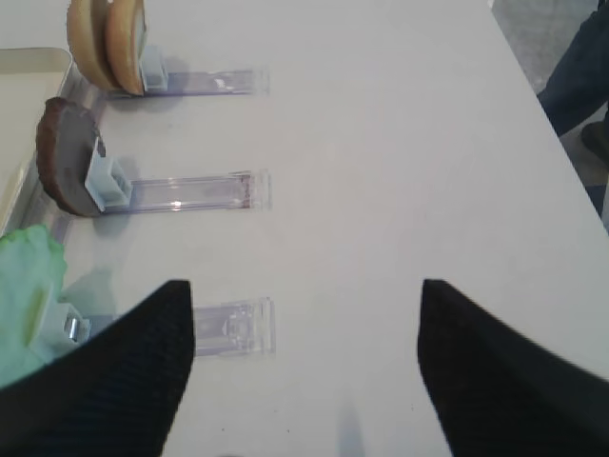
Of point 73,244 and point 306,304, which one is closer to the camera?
point 306,304

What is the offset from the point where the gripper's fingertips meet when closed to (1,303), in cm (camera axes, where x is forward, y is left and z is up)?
(12.7, 16.2, -2.3)

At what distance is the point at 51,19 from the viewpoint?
0.573 m

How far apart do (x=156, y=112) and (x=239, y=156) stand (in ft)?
0.352

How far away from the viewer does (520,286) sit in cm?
34.5

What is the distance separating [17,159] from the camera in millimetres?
426

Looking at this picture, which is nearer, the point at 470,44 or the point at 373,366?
the point at 373,366

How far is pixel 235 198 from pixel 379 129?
0.507 feet

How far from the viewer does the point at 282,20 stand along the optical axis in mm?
558

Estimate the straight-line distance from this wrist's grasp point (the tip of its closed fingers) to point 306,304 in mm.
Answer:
219

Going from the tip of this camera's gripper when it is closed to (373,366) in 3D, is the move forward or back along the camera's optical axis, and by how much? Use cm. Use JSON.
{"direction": "forward", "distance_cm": 18.9}

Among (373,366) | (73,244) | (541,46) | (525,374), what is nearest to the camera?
(525,374)

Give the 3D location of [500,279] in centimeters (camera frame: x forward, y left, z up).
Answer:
(34.8, -14.4, -4.9)

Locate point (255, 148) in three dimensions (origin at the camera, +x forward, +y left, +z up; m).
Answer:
(0.433, 0.048, 0.061)

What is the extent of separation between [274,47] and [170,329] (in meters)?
0.474

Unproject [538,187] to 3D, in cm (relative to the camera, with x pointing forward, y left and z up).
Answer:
(40.1, -19.8, 2.3)

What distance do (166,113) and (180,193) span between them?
0.107 m

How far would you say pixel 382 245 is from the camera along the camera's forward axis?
1.203 feet

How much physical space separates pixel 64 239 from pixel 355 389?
0.255 m

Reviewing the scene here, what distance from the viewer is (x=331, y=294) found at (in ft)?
1.122

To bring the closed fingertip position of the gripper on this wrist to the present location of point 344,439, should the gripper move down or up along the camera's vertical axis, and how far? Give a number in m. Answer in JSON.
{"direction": "down", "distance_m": 0.112}

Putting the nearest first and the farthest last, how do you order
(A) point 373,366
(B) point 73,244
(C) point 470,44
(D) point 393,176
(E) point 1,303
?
(E) point 1,303 → (A) point 373,366 → (B) point 73,244 → (D) point 393,176 → (C) point 470,44

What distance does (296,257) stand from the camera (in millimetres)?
361

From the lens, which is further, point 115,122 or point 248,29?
point 248,29

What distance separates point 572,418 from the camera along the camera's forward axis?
2.37 inches

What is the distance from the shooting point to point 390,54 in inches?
20.25
